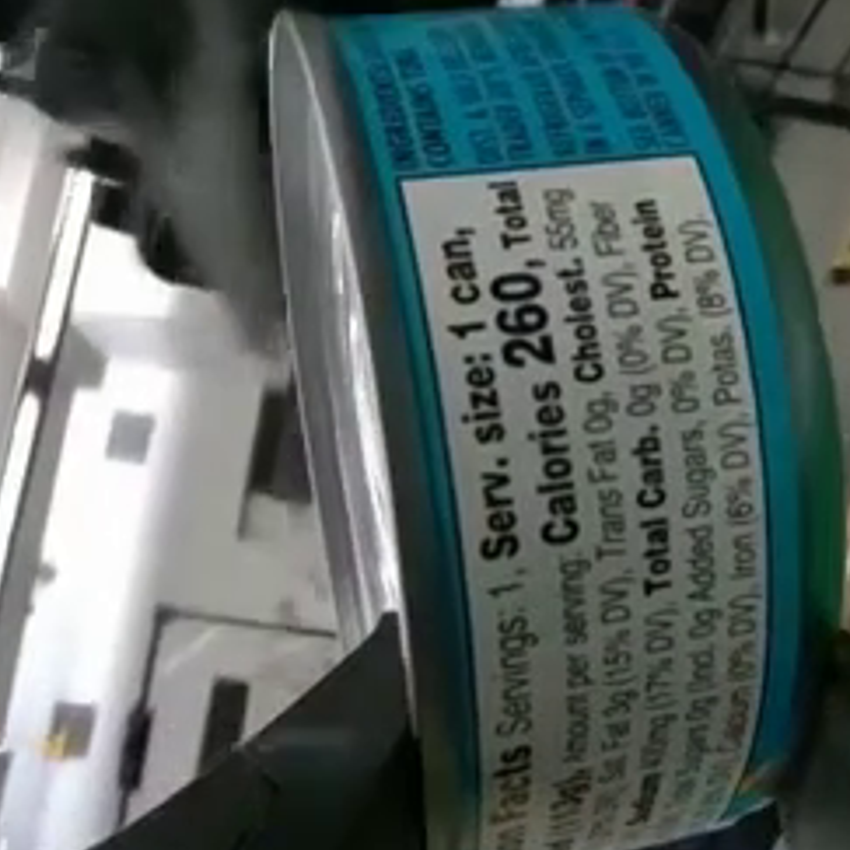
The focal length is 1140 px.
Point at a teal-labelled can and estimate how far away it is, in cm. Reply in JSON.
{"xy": [568, 418], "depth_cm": 7.9}
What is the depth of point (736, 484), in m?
0.08
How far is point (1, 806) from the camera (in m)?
3.49
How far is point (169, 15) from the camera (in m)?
0.19
